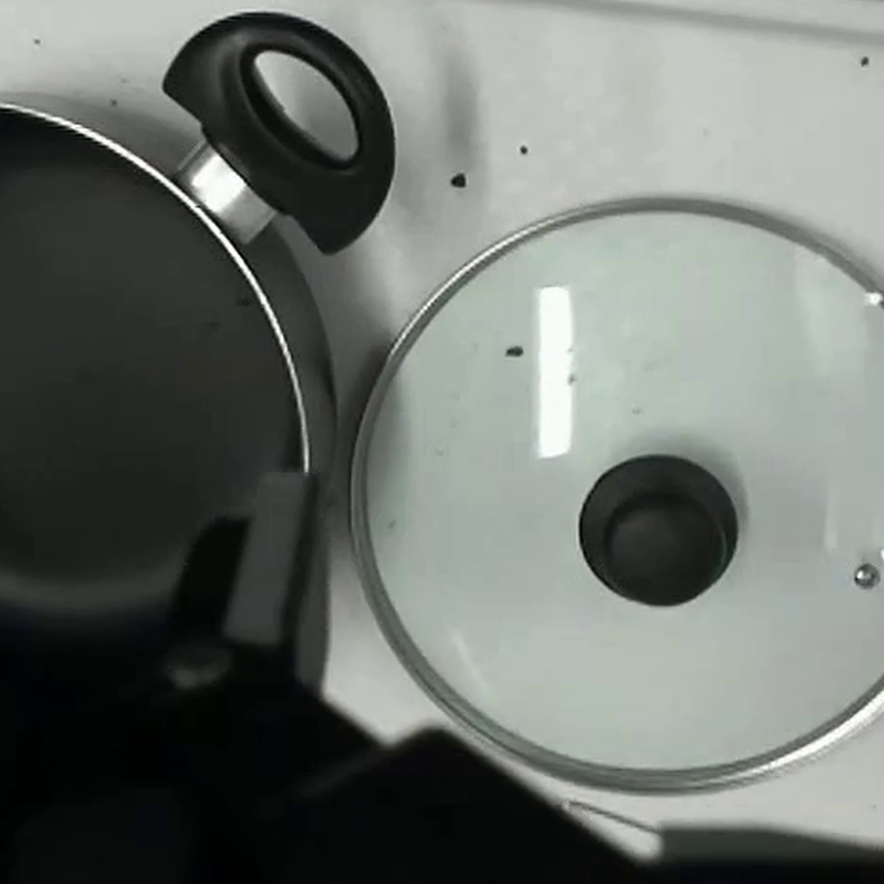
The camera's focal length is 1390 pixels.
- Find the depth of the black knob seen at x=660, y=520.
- 50.7 cm
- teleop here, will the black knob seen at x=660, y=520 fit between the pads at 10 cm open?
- yes
